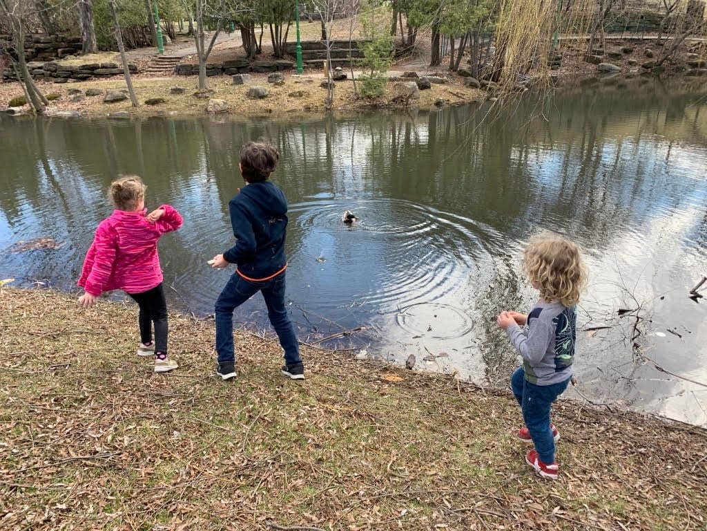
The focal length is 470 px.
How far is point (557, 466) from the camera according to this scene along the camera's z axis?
2676mm

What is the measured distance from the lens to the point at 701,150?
40.4 ft

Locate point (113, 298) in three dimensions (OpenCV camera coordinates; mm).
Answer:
(-2953, 404, 5793)

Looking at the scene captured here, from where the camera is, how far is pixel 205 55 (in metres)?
21.5

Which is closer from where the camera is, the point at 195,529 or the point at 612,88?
the point at 195,529

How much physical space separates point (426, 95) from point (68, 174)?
53.7 ft

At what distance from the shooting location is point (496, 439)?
305cm

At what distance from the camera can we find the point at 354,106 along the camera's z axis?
21.2 meters

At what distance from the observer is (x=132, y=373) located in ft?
10.9

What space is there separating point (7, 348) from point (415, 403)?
10.2 feet

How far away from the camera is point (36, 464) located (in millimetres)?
2393

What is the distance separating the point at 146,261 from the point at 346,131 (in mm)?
14001

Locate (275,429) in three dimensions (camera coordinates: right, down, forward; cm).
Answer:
(-48, 100, 288)

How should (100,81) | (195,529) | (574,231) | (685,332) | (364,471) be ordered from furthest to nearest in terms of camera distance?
(100,81) → (574,231) → (685,332) → (364,471) → (195,529)

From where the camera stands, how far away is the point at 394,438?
2.95m

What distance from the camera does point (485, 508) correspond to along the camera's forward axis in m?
2.42

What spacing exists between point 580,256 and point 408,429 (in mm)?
1536

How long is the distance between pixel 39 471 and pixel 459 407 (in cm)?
264

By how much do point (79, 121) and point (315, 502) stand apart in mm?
20240

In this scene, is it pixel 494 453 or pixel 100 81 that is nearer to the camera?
pixel 494 453

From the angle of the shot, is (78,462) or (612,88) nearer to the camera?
(78,462)

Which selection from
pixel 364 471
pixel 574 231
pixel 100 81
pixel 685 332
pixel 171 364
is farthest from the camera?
pixel 100 81

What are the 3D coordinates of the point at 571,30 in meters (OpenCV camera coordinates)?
(1.30, -1.40, 2.81)
